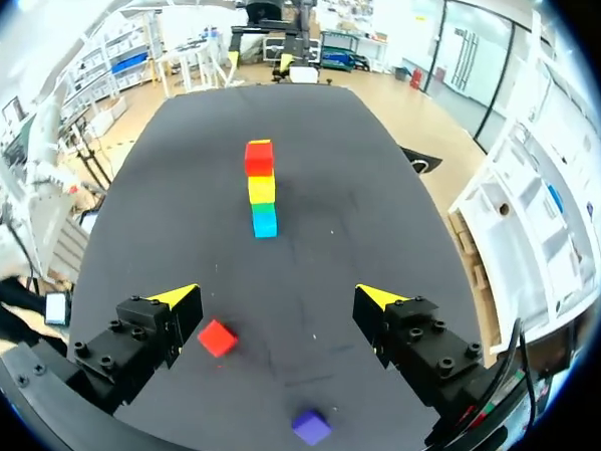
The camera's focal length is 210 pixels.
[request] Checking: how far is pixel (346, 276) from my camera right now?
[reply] 276 millimeters
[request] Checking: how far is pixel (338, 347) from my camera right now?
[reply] 224 millimeters
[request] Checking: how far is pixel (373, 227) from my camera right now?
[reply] 325 millimeters
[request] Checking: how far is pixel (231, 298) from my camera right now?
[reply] 244 millimeters
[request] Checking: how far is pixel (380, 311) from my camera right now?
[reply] 78 millimeters
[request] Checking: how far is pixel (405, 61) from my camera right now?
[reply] 3359 millimeters
